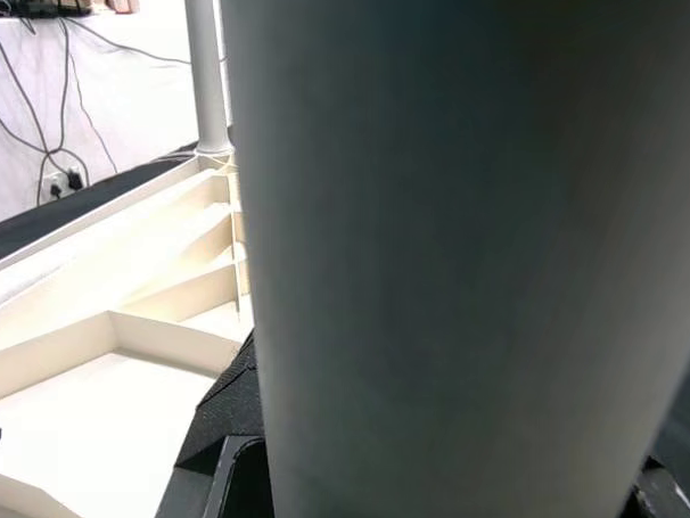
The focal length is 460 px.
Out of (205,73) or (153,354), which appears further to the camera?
(205,73)

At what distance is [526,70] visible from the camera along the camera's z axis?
0.121 feet

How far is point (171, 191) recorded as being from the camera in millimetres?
486

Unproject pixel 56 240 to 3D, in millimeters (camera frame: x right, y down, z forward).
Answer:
(-242, -15, 386)

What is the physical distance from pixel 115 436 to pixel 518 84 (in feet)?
0.92

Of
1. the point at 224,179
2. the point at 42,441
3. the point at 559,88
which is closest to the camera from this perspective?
the point at 559,88

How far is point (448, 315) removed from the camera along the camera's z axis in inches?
1.80

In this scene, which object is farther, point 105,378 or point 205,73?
point 205,73

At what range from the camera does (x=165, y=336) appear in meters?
0.30

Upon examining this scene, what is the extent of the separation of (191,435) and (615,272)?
0.06m

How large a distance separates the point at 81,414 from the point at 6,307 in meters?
0.11

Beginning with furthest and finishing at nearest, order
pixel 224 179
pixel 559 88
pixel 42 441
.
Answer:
pixel 224 179, pixel 42 441, pixel 559 88

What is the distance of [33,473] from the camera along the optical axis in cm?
23.3

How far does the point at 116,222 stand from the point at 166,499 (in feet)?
1.34

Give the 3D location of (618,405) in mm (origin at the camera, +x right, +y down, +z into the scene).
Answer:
(31, 16, 51)

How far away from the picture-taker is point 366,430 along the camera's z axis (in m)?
0.05

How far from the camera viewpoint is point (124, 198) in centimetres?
45.5

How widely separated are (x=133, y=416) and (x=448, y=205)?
0.28 m

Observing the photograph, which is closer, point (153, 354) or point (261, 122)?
point (261, 122)

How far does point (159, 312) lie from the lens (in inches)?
12.67

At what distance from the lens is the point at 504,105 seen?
0.04 metres

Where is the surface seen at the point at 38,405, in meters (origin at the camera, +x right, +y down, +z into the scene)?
(-0.178, 0.085, 0.270)

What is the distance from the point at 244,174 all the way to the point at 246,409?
0.04 m
